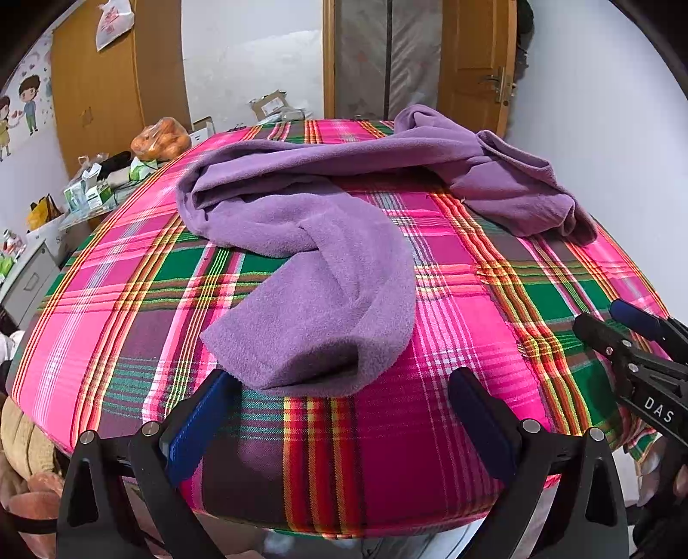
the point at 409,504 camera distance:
77 mm.
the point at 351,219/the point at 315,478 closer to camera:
The point at 315,478.
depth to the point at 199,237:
203 mm.
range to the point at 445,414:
103 mm.
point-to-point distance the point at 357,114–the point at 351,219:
1973 mm.
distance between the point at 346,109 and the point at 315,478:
2097 mm.
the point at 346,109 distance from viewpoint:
1611 mm.
